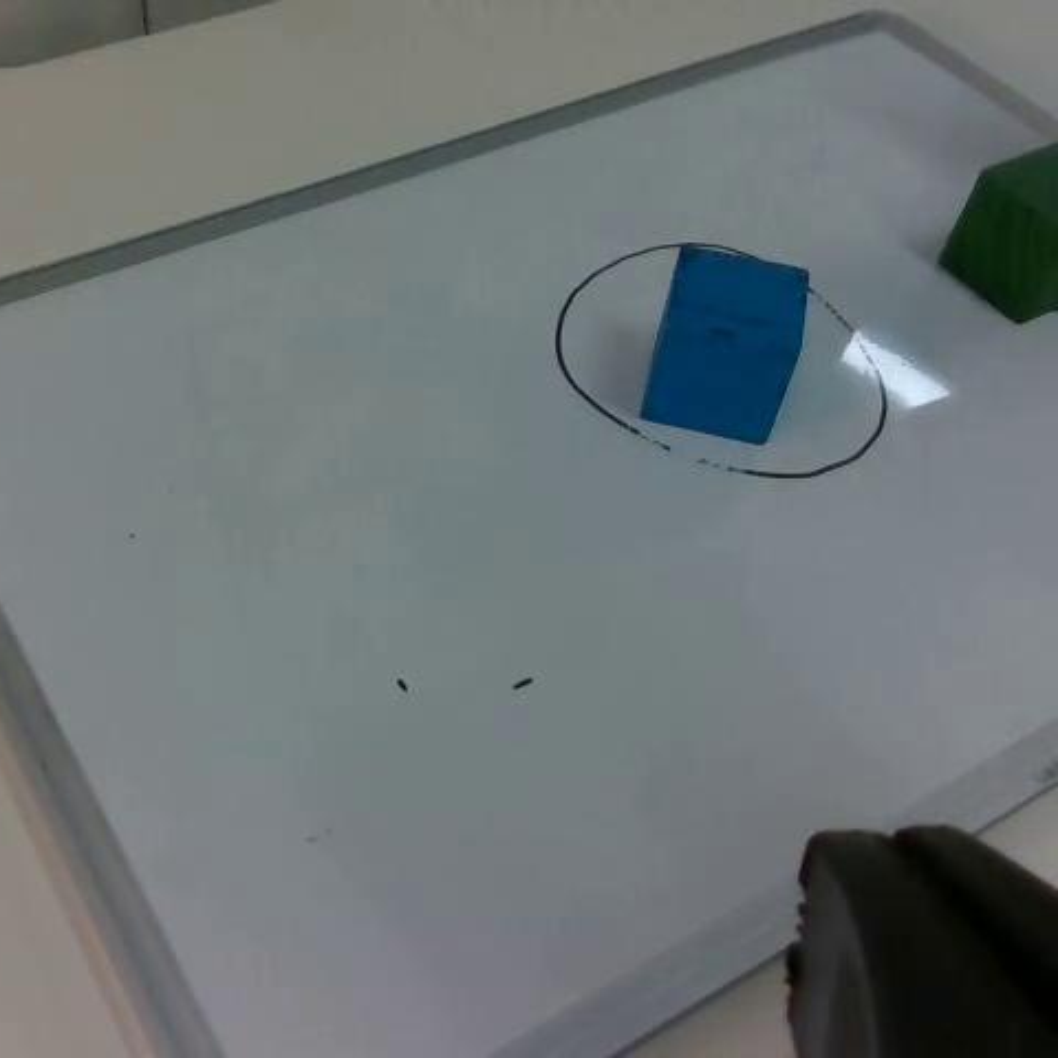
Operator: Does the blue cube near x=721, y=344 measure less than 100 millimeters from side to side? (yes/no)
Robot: Yes.
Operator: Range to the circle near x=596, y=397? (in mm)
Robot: Around 546 millimeters.
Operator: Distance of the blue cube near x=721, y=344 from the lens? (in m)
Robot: Around 0.494 meters.
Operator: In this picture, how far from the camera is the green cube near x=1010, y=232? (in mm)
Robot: Around 567 millimeters.
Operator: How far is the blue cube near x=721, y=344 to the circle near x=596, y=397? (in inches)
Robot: Around 2.5 inches.
